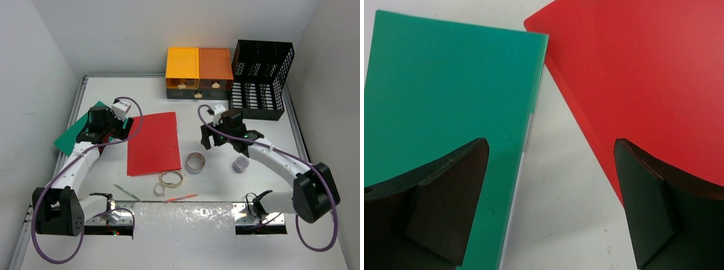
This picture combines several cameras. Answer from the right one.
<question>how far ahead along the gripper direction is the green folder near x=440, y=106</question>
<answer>approx. 11.3 cm</answer>
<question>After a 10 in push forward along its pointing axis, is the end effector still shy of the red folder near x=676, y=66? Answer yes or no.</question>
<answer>no</answer>
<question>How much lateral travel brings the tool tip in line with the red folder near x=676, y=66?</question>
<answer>right: 12.1 cm</answer>
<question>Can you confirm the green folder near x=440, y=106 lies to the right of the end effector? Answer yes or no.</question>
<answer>no</answer>
